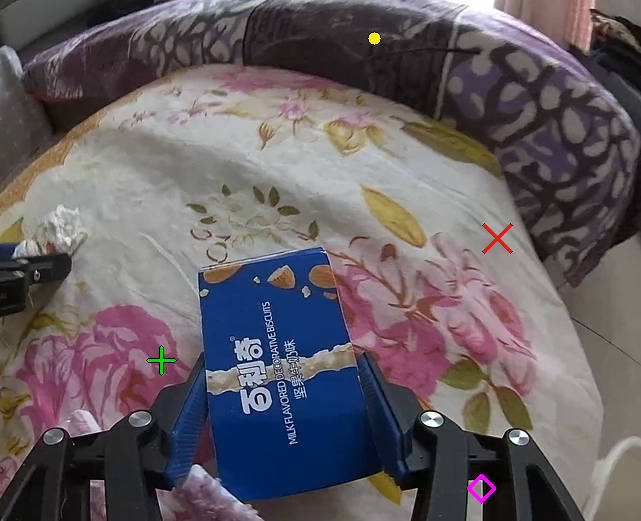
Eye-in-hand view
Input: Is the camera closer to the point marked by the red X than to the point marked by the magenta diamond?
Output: no
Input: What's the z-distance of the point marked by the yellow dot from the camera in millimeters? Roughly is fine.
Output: 283
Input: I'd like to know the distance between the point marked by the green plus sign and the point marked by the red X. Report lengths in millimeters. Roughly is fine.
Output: 219
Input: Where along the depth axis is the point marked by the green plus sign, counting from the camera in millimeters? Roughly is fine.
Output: 133
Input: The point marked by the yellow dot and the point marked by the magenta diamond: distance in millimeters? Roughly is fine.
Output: 398
